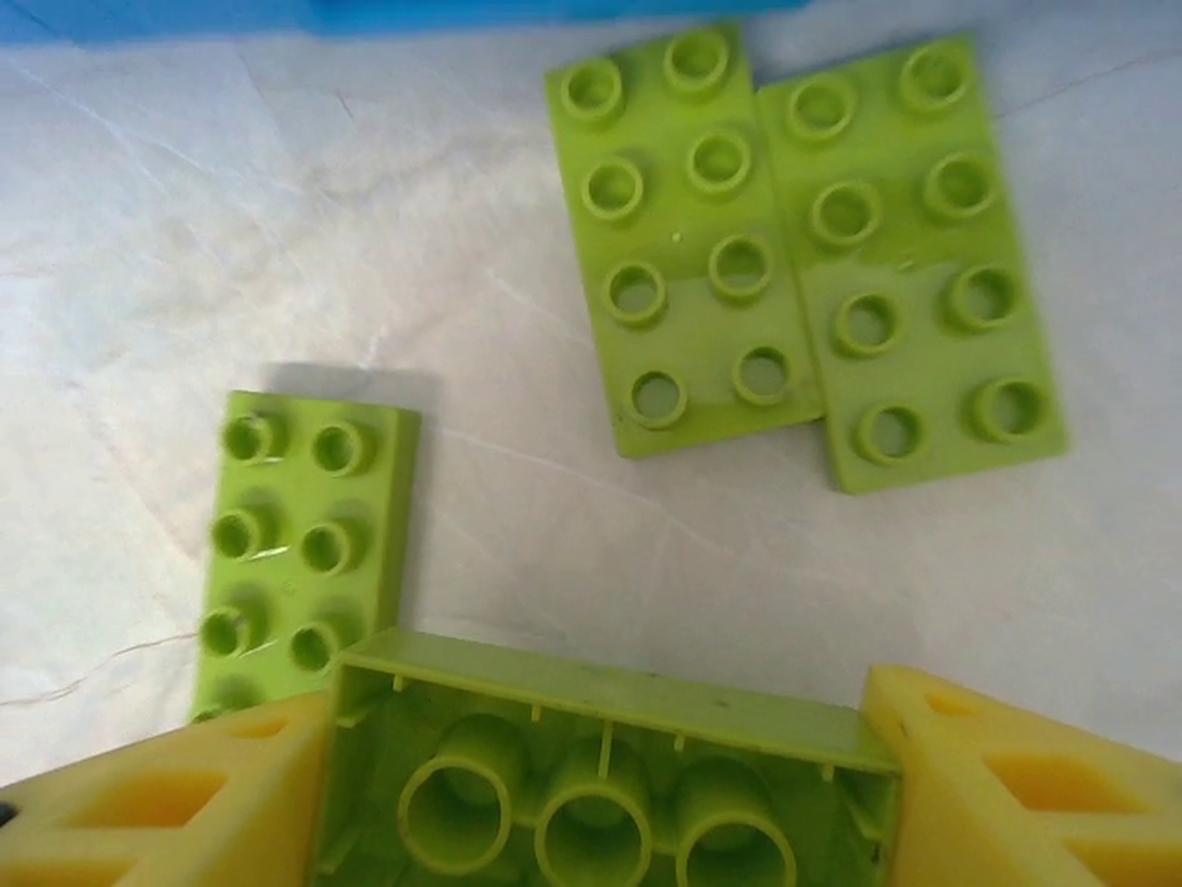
> For my lab report, what is the width of the green brick at (933,368)? Reply in plain English.
The green brick at (933,368) is roughly 3.0 centimeters across.
> I'd like to know the distance between the green lego at (318,472) and the green brick at (933,368). Reply in plain English.
distance from the green lego at (318,472) to the green brick at (933,368) is roughly 9.7 centimeters
> What is the depth value of the green brick at (933,368)? Reply in plain English.
The green brick at (933,368) appears at a camera distance of 10.5 centimeters.
> how long is the thing, the green brick at (933,368)
Reply in plain English.
Physically, the green brick at (933,368) is about 6.3 centimeters in length.
